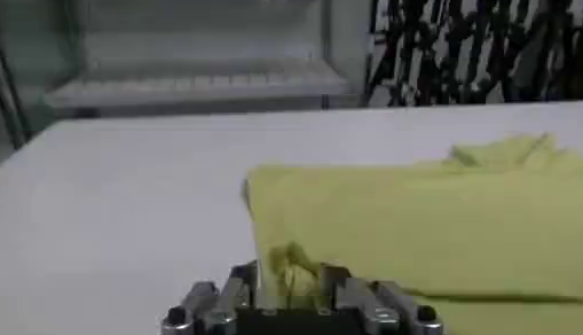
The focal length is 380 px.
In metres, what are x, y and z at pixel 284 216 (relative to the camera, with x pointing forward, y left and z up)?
(0.385, 0.008, -0.050)

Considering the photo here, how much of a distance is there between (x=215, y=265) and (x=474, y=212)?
26.5cm

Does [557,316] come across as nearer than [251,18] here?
Yes

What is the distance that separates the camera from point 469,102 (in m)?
1.372

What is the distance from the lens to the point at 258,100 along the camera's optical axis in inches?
57.89

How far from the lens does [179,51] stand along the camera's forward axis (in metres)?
1.382

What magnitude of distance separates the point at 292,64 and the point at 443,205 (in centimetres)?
105.8

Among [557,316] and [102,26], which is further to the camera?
[102,26]

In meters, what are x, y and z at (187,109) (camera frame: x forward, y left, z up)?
(1.440, 0.403, 0.222)

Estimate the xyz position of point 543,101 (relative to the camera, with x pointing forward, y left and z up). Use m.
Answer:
(1.371, -0.870, 0.227)

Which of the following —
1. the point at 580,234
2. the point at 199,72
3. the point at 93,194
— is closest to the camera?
the point at 580,234

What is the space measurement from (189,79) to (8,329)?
3.368 feet

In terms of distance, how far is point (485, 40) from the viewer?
1382 mm

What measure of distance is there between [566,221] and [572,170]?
131 mm

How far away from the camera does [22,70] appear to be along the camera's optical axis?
0.962m

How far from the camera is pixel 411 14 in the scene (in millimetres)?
1262

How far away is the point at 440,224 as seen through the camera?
0.376 m

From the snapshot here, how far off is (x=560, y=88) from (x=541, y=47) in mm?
174

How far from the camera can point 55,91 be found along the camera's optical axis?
109.7 cm

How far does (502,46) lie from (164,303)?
1.541 meters

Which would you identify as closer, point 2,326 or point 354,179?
point 2,326

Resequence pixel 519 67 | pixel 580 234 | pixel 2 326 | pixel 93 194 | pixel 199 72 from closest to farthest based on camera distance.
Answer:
pixel 2 326 → pixel 580 234 → pixel 93 194 → pixel 199 72 → pixel 519 67

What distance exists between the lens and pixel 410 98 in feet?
4.214
